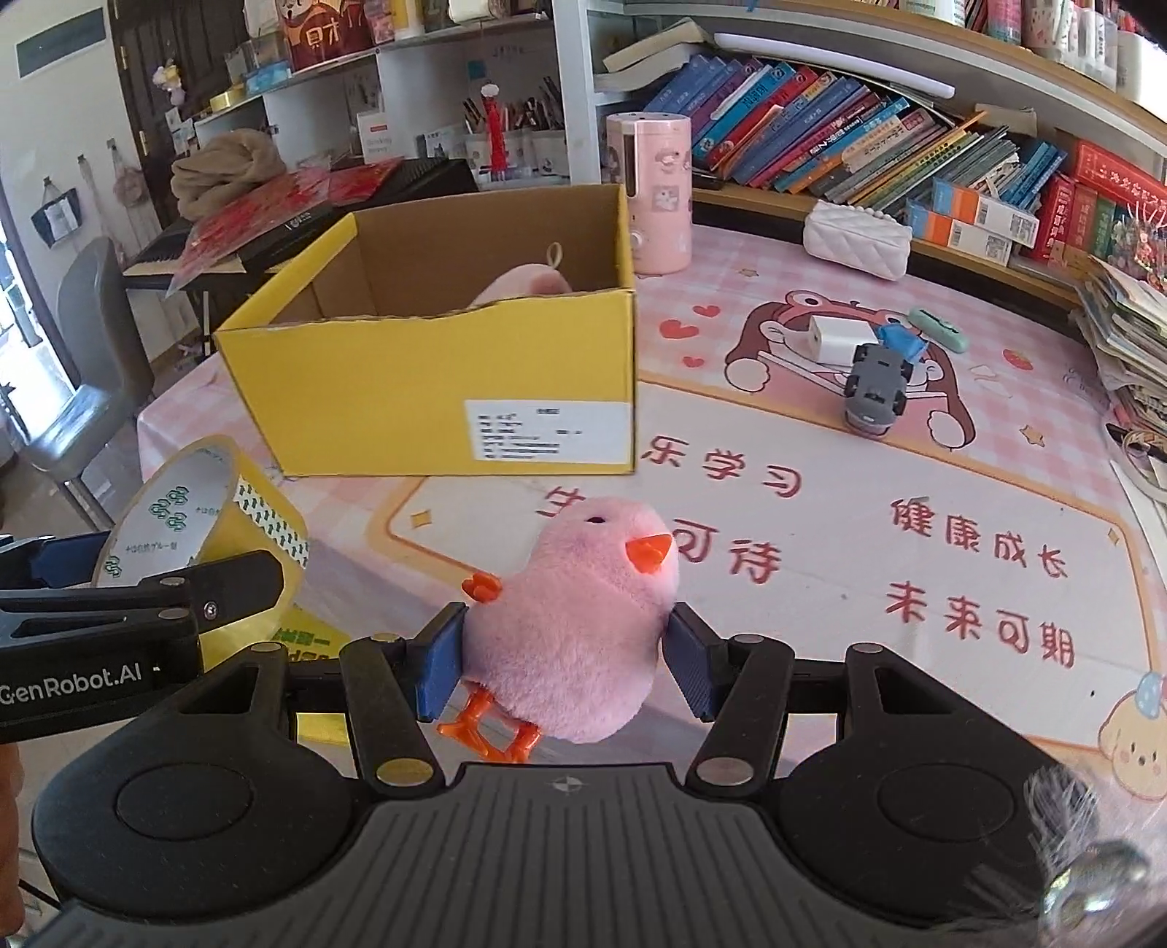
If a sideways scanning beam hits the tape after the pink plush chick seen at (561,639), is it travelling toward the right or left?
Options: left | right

left

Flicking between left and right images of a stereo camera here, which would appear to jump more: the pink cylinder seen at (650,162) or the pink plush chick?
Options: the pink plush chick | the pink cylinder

the pink plush chick

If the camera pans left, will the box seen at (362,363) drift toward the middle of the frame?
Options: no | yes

yes

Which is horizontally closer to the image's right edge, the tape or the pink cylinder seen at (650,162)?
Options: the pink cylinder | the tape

the pink cylinder

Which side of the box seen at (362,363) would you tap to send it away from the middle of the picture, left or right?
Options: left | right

right

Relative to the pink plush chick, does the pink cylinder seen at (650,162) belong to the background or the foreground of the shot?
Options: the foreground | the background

the background

